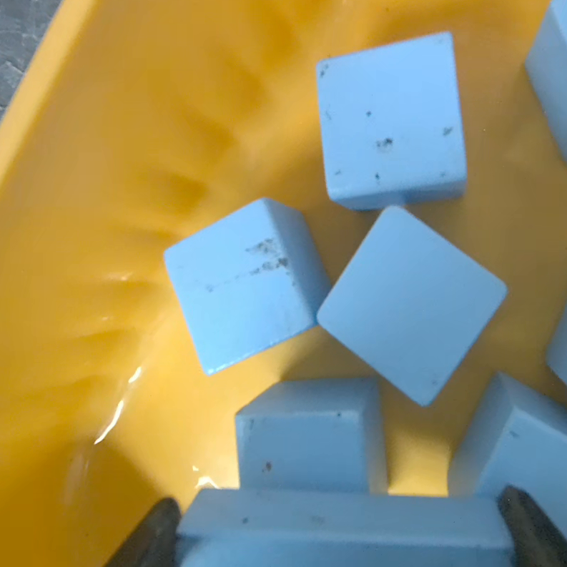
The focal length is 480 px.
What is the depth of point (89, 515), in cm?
14.9
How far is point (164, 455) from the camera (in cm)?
14.6
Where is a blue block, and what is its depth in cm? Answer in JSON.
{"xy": [412, 302], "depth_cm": 10.0}
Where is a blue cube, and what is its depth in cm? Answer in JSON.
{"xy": [246, 272], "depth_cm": 10.9}
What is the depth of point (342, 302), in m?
0.10
